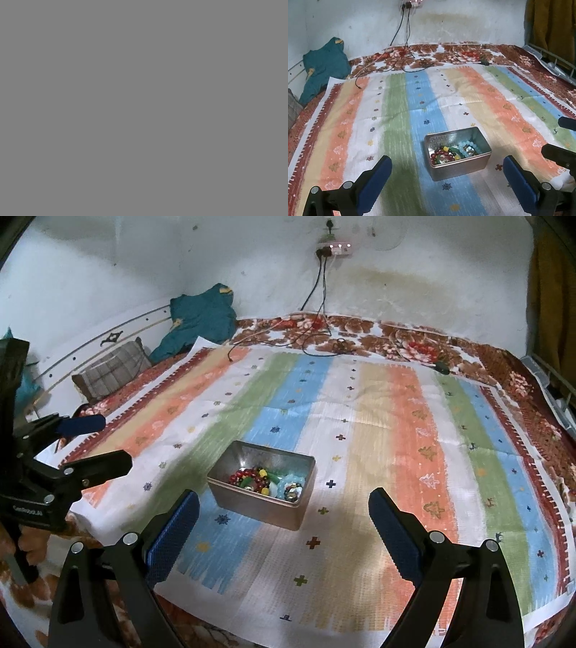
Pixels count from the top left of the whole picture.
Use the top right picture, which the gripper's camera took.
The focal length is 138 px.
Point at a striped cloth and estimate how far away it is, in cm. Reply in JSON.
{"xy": [400, 117], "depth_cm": 46.5}
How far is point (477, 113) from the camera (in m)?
0.49
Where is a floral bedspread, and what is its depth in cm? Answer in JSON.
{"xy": [445, 53], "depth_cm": 96.4}
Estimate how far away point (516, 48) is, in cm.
109.0
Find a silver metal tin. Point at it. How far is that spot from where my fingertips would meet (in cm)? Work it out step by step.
Where the fingertips would meet: at (446, 155), depth ~ 13.1 cm
Silver metal tin: at (458, 168), depth ~ 29.2 cm
Forward = object depth - fingertip depth = 29.2 - 13.1 = 16.1 cm
Right of the fingertips ~ 2.6 cm
Down from the fingertips ~ 7.5 cm
Distance = sqrt(forward**2 + right**2 + down**2) = sqrt(16.1**2 + 2.6**2 + 7.5**2) = 18.0 cm
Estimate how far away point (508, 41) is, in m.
1.15
